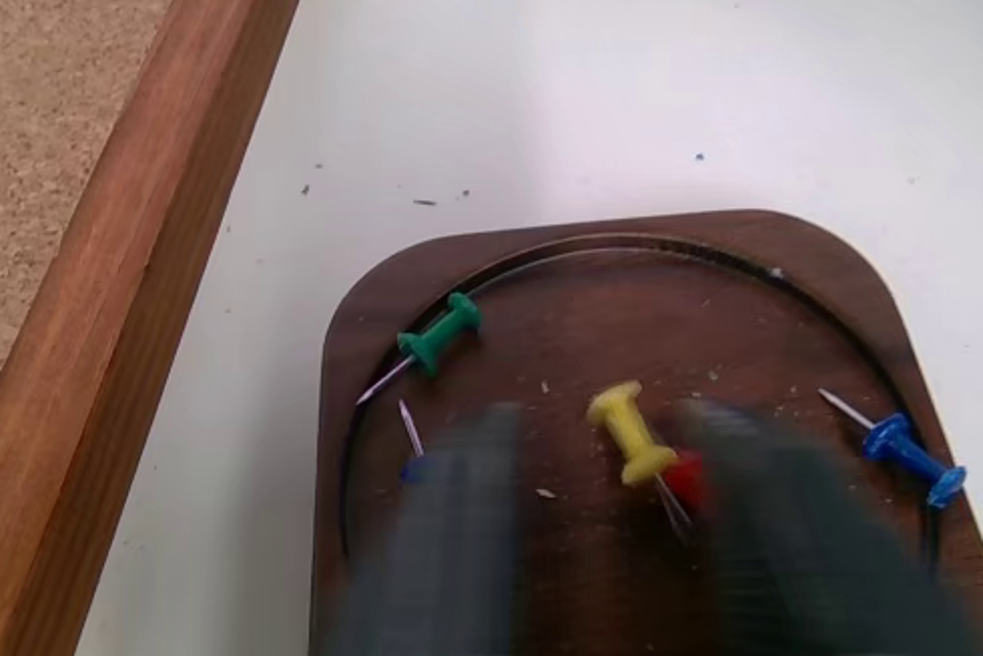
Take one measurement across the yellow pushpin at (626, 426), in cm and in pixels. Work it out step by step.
Physical span ~ 1.5 cm
Edges: (607, 389), (653, 478)
Span in the image = sqrt((653 - 607)**2 + (478 - 389)**2) = 100 px
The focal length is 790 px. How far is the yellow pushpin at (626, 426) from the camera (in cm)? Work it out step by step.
Distance from the camera = focal length * physical span / span in the image = 790 * 1.5 / 100 = 11.8 cm
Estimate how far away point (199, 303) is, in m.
0.138
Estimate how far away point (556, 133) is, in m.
0.159
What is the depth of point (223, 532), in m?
0.119
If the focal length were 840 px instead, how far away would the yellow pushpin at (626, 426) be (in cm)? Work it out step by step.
Distance from the camera = focal length * physical span / span in the image = 840 * 1.5 / 100 = 12.6 cm
